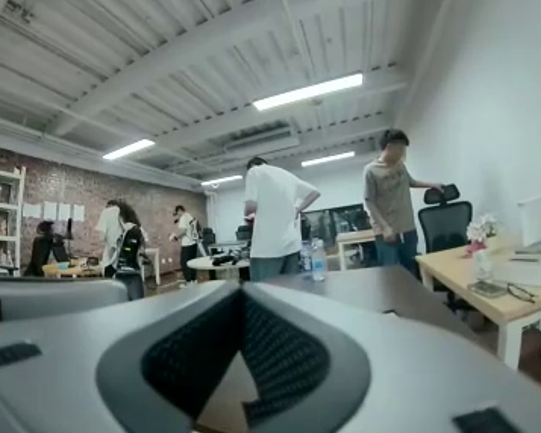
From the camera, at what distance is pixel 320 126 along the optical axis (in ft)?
15.244

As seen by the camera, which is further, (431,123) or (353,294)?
(431,123)

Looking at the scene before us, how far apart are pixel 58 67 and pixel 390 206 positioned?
3915 millimetres

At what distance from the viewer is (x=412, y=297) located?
76.8cm

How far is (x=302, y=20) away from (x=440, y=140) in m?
2.239

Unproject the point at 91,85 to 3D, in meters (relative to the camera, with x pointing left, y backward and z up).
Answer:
(2.390, -2.162, 1.651)

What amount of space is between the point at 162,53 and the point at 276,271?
2347 millimetres

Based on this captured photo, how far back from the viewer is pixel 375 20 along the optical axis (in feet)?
6.120

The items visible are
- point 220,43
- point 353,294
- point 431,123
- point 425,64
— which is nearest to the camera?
point 353,294

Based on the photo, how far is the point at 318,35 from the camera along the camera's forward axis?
2061 millimetres

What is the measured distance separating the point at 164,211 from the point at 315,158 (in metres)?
3.989

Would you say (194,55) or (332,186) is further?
(332,186)

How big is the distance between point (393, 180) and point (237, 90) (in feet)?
7.992

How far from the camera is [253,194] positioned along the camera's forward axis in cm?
175.1

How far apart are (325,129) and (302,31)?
9.382 feet

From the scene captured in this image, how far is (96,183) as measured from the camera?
3845 millimetres

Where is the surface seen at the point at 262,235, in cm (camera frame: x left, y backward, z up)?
(5.5, -171.3, -14.1)

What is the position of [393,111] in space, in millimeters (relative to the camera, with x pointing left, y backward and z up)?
(-2502, -3978, 1982)

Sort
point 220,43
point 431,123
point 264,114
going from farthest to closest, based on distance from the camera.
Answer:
1. point 264,114
2. point 431,123
3. point 220,43

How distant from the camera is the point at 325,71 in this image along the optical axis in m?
2.797

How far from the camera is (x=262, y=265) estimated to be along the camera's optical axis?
1.709 metres

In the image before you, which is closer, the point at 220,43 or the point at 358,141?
the point at 220,43

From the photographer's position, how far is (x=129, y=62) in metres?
1.956
